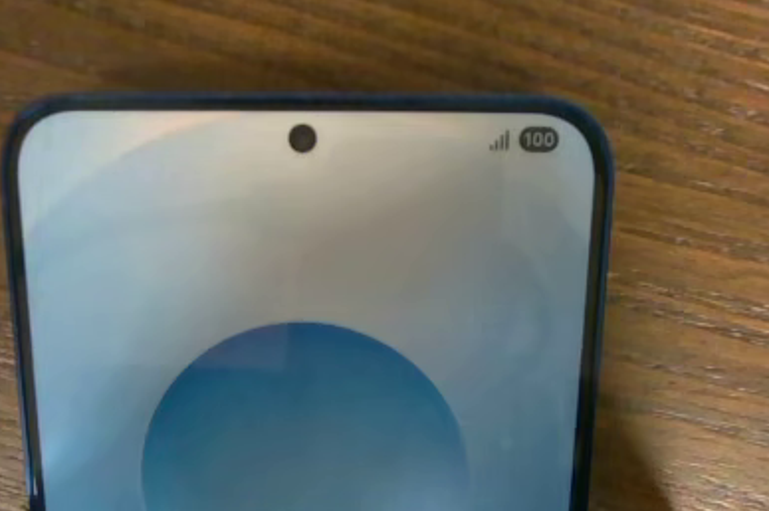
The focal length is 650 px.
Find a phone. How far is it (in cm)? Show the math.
Pixel: (308, 262)
Edge pixels: (22, 396), (593, 396)
Apparent size = 593 - 22 = 571 px
Real size: about 7.3 cm
Distance = focal length * real size / apparent size = 650 * 7.3 / 571 = 8.3 cm
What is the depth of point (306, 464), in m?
0.083
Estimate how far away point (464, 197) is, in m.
0.076
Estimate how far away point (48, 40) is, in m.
0.083
